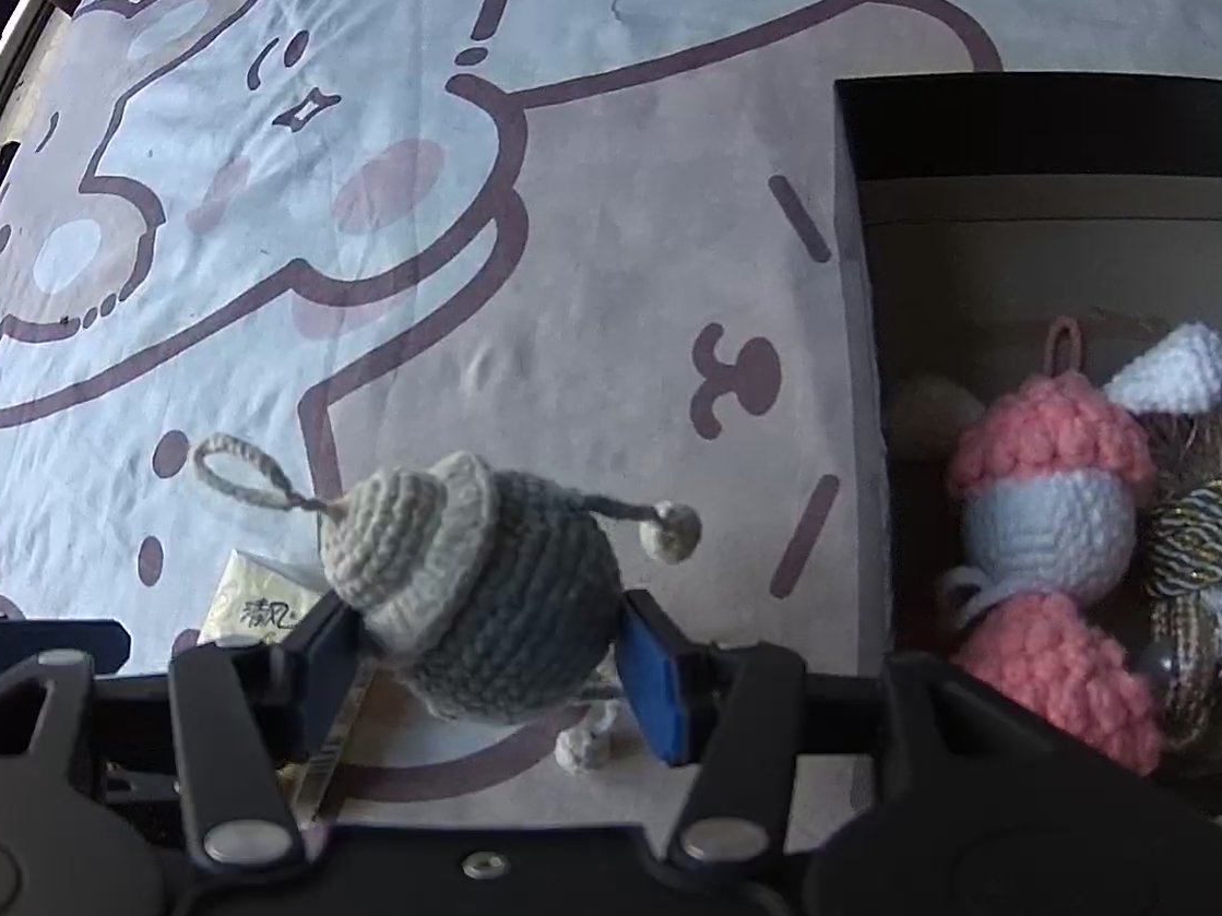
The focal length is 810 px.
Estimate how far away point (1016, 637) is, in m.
0.134
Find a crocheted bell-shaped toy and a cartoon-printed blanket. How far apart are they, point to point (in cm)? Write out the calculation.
Crocheted bell-shaped toy: pixel (485, 579), depth ≈ 12.5 cm
Cartoon-printed blanket: pixel (454, 141), depth ≈ 30.6 cm
Offset across the image ≈ 13.2 cm
Depth offset = 30.6 - 12.5 = 18.1 cm
Distance = sqrt(offset across the image^2 + depth offset^2) = sqrt(13.2^2 + 18.1^2) = 22.4 cm
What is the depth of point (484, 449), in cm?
25.5
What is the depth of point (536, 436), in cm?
25.0
